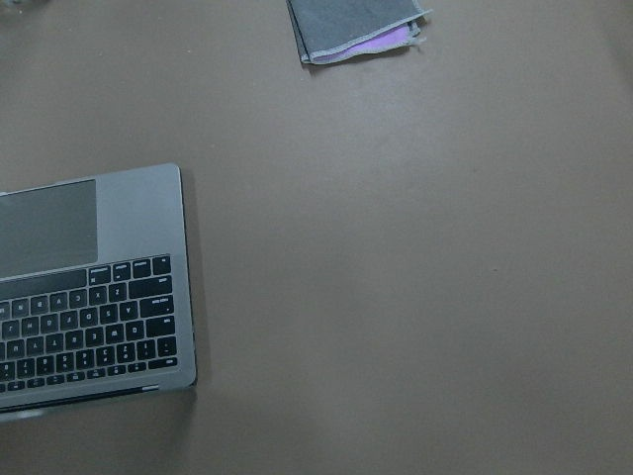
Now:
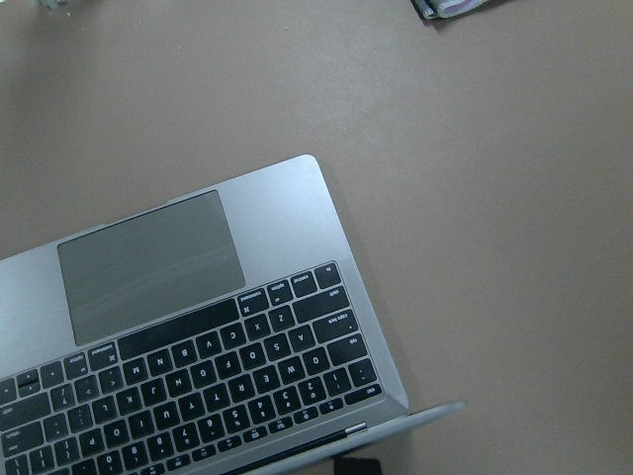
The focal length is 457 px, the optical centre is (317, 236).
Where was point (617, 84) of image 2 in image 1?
[446, 146]
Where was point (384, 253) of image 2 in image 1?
[213, 255]
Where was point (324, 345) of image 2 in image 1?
[144, 320]
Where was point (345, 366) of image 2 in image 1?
[155, 339]
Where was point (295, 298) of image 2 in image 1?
[132, 278]
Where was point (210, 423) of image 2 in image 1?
[45, 361]
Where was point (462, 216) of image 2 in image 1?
[284, 236]
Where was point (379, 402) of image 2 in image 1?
[173, 371]
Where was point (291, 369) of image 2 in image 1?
[114, 333]
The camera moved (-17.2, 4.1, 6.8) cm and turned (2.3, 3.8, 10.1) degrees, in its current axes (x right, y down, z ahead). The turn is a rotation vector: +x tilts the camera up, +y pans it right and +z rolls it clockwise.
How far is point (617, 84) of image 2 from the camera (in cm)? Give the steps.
Same point in image 1: (446, 146)
Lens distortion: small
Corrected for the turn = (446, 146) rotated by (-2.3, -3.8, -10.1) degrees = (397, 148)
Disparity in x = 397 - 617 = -220 px
Pixels from centre = 397 - 317 = 80 px
Depth = (focal length * move right - pixels from centre * move ahead) / disparity = (457 * (-17.2) - 80 * 6.8) / (-220) = (-7860.4 - 544) / (-220) = -8404.4 / (-220) = 38.2 cm
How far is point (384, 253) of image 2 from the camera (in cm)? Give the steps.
Same point in image 1: (213, 255)
Lens distortion: small
Corrected for the turn = (213, 255) rotated by (-2.3, -3.8, -10.1) degrees = (187, 295)
Disparity in x = 187 - 384 = -197 px
Pixels from centre = 187 - 317 = -130 px
Depth = (focal length * move right - pixels from centre * move ahead) / disparity = (457 * (-17.2) - (-130) * 6.8) / (-197) = (-7860.4 - (-884)) / (-197) = -6976.4 / (-197) = 35.4 cm
